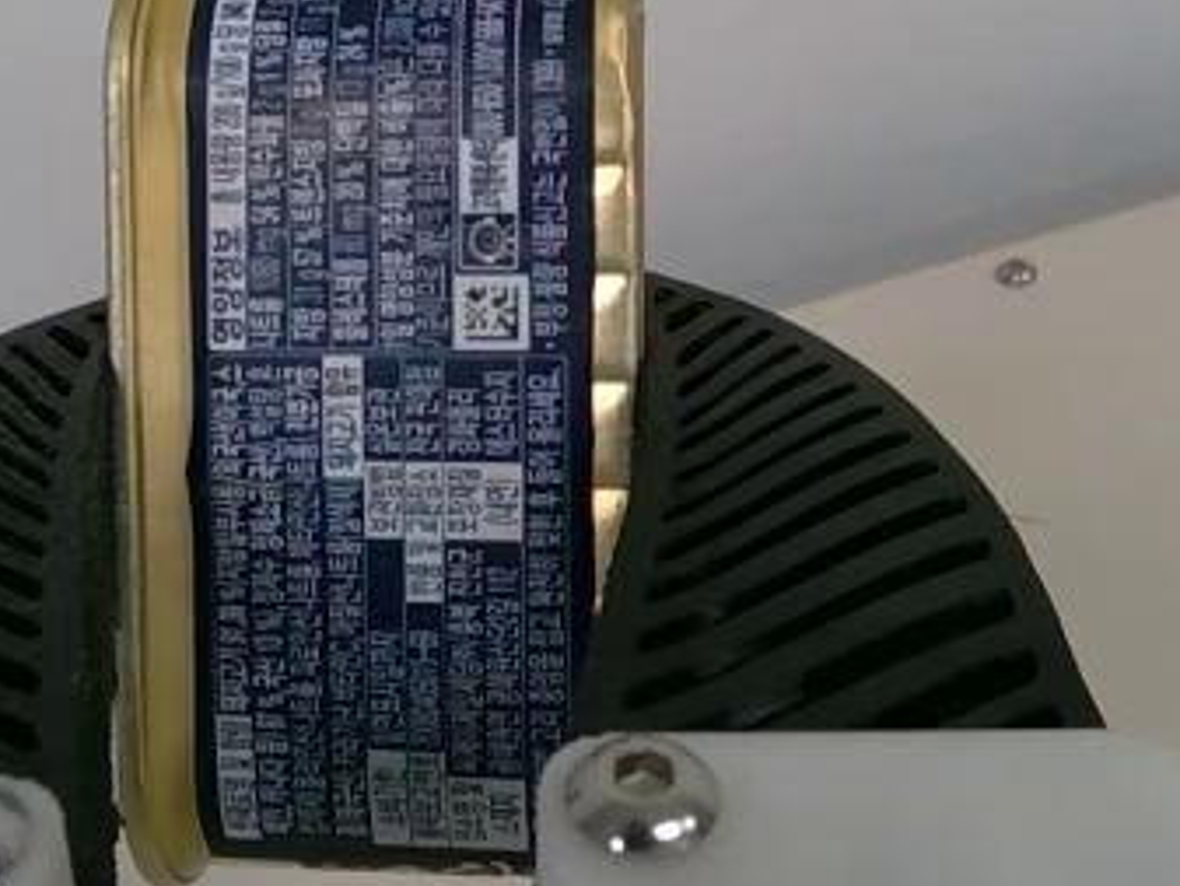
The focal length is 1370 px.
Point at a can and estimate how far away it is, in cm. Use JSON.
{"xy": [376, 264], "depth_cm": 11.3}
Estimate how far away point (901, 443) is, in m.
0.10
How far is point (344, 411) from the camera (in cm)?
11.3
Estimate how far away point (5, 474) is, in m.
0.10
